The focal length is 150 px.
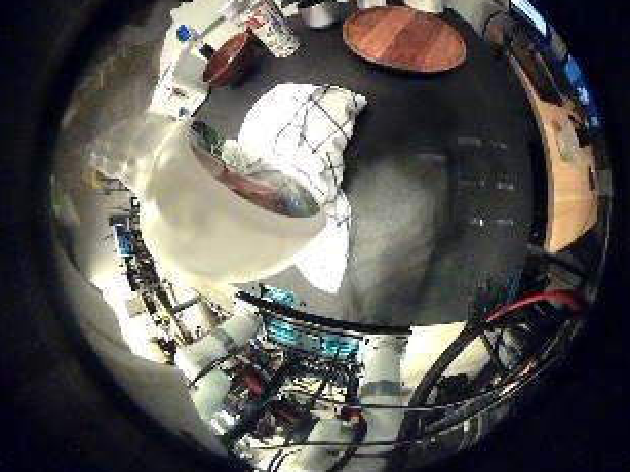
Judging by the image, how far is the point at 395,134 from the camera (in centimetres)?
19.3

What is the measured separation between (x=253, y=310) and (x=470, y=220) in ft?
2.11

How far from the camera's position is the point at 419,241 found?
22.0 centimetres

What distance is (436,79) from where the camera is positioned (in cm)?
12.6

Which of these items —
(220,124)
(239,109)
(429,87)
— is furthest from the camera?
(220,124)

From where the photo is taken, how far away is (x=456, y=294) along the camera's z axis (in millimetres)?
212

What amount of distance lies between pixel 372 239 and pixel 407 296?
12.9 centimetres

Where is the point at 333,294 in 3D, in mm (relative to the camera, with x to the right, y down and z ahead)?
(34, 117, 302)

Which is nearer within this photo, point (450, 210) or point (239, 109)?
point (450, 210)

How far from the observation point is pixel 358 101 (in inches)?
6.95

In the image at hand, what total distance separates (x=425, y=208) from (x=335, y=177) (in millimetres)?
155

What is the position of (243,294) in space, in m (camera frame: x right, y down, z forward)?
(-0.272, 0.229, 0.561)

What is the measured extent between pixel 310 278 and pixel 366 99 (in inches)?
13.63

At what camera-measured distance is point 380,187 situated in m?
0.23

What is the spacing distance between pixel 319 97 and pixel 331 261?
10.26 inches

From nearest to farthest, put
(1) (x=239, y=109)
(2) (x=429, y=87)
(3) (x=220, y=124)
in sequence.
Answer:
(2) (x=429, y=87) → (1) (x=239, y=109) → (3) (x=220, y=124)

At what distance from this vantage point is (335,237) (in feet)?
0.75

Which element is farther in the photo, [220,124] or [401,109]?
[220,124]

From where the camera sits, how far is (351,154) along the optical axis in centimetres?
22.9

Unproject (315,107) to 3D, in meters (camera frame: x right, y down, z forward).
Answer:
(-0.005, -0.189, 0.180)

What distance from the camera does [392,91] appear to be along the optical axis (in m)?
0.17

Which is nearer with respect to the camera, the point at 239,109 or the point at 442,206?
the point at 442,206
